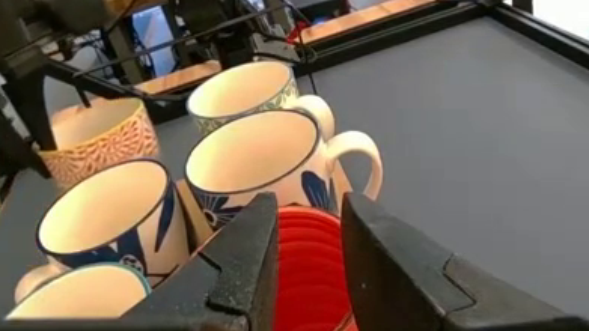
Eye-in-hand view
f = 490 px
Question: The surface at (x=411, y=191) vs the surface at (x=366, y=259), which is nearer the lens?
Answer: The surface at (x=366, y=259) sits closer.

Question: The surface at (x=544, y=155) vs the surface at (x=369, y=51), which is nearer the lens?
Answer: The surface at (x=544, y=155) sits closer.

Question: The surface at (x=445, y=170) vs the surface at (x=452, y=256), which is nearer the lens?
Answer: The surface at (x=452, y=256) sits closer.

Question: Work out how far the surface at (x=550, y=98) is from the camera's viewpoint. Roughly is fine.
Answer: It's 51 centimetres away.

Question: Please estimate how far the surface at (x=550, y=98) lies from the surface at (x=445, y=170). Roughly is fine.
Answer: Looks like 15 centimetres.

